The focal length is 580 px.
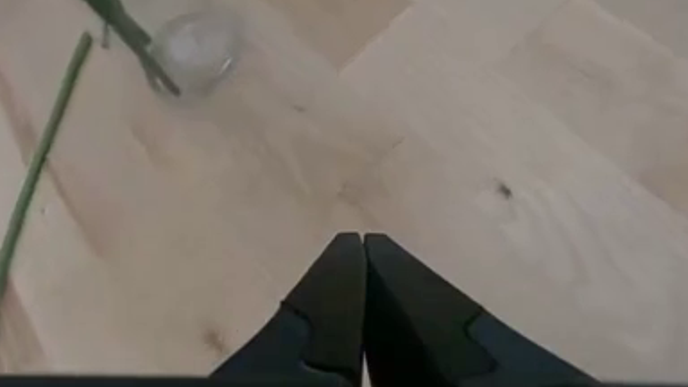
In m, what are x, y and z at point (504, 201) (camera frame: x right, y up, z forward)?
(0.061, -0.003, 0.228)

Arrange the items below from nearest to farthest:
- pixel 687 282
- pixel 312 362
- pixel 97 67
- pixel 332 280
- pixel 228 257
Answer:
pixel 312 362, pixel 332 280, pixel 687 282, pixel 228 257, pixel 97 67

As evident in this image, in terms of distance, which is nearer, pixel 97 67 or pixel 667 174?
pixel 667 174

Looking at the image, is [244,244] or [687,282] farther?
[244,244]

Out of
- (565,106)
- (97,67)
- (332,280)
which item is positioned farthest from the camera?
(97,67)

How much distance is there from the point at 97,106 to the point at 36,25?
0.282 feet

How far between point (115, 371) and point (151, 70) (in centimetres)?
14.9

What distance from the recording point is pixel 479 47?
0.250 m

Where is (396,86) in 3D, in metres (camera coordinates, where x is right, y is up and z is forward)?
(0.023, 0.047, 0.256)

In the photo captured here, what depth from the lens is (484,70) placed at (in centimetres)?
24.6

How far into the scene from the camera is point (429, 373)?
6.7 cm

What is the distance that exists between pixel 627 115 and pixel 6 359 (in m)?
0.294

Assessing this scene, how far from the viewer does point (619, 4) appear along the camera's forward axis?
9.38 inches

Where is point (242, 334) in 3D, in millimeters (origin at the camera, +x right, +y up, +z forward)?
(-42, -58, 242)

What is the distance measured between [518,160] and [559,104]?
0.092ft

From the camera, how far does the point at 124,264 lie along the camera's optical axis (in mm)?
269

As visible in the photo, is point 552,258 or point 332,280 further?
point 552,258

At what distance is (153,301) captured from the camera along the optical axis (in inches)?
10.18

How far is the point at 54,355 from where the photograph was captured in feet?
0.869

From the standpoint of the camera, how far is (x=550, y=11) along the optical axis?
0.246 meters

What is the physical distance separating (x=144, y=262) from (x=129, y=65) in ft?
0.367

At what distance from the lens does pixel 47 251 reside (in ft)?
0.931

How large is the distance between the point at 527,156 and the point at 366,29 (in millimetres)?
96
